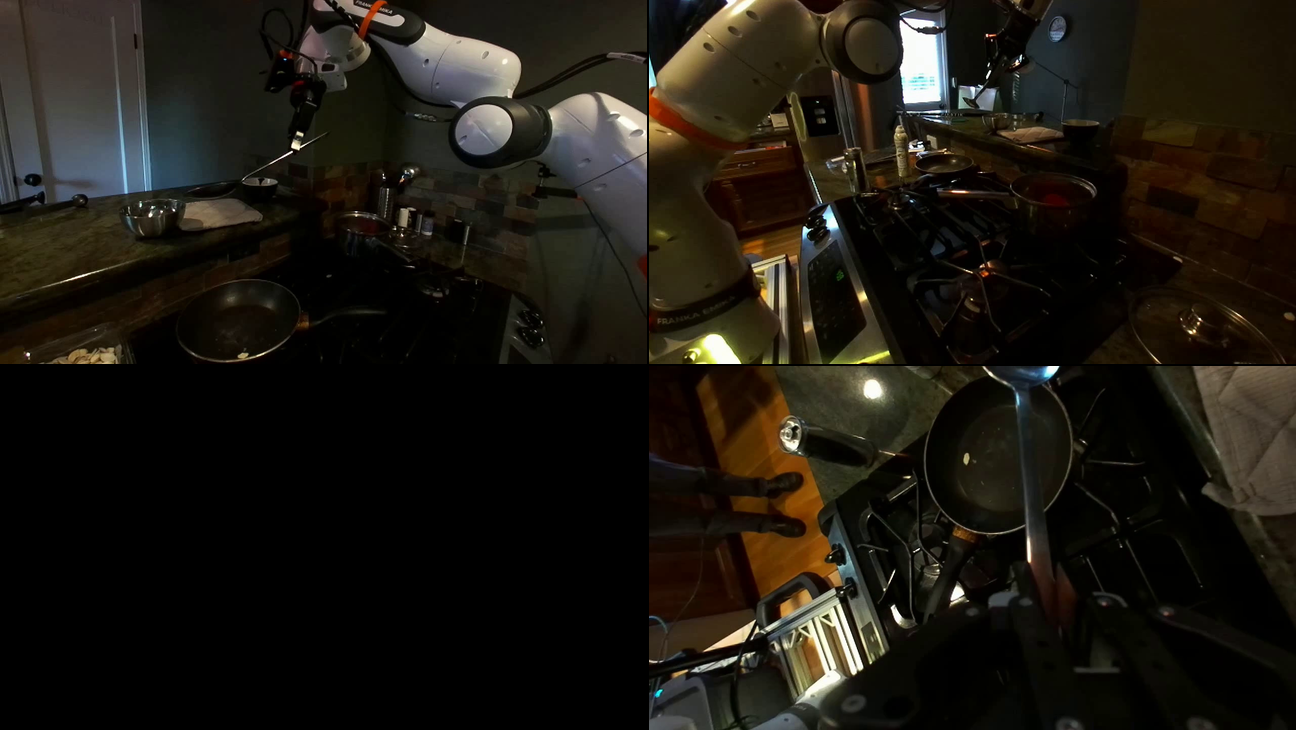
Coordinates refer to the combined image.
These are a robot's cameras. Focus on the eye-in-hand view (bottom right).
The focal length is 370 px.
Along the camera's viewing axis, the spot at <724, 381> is 226.3 cm out.
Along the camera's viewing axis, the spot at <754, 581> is 218.1 cm out.
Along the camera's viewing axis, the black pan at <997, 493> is 50.2 cm out.
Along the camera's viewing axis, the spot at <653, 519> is 162.6 cm out.
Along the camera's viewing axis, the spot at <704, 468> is 180.5 cm out.
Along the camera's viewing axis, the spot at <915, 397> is 63.2 cm out.
